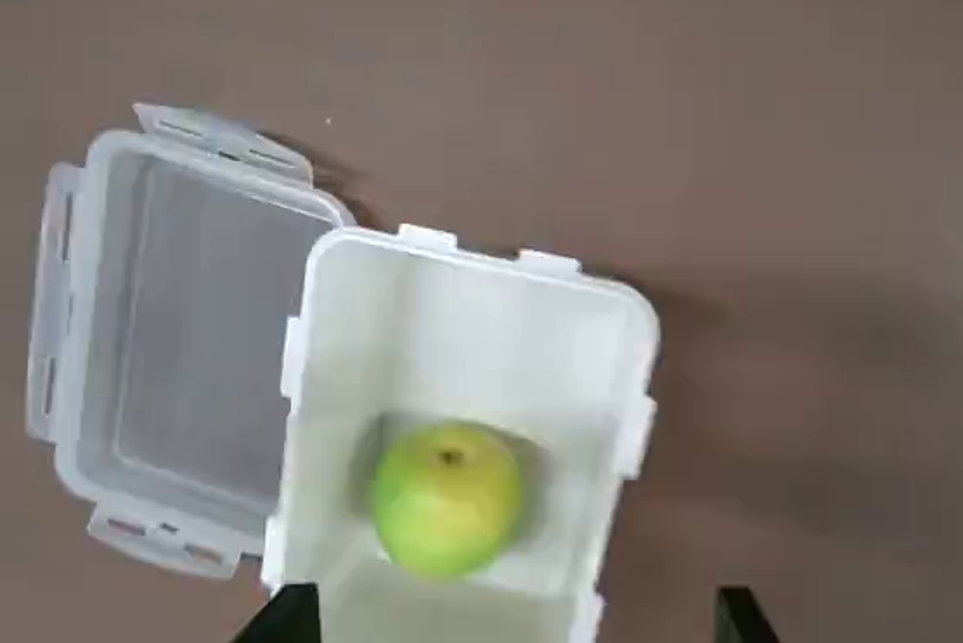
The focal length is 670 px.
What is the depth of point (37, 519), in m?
0.444
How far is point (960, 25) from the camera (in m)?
0.327
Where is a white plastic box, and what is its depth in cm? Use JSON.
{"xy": [418, 330], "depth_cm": 38.7}
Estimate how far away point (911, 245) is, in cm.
35.1
